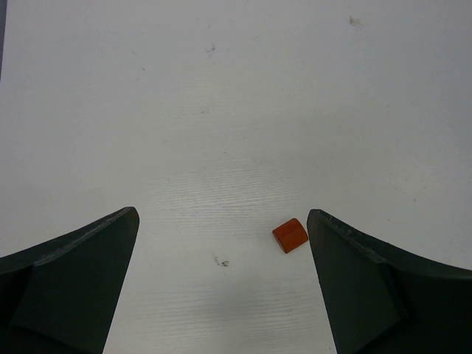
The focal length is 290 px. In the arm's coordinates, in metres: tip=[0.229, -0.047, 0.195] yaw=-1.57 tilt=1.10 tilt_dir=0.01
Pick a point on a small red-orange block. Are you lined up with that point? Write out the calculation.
Small red-orange block: at (290, 235)
Where the gripper would land if it went straight down: (231, 231)
Error right in the image ≈ 0.064 m
Error up in the image ≈ -0.004 m
Image right, in the arm's axes = (cos(yaw), sin(yaw)) = (cos(-1.57), sin(-1.57)) = (0.001, -1.000)
Image up, in the arm's axes = (-sin(yaw), cos(yaw)) = (1.000, 0.001)
Move = error right × image right + error up × image up = 0.064 × (0.001, -1.000) + (-0.004) × (1.000, 0.001) = (-0.004, -0.064) m
New position = tip + move = (0.229, -0.047) + (-0.004, -0.064) = (0.225, -0.111) m
Distance to move = √((-0.004)² + (-0.064)²) = 0.064 m
Lined up (within 0.02 m)? 0.064 ≥ 0.02, so no
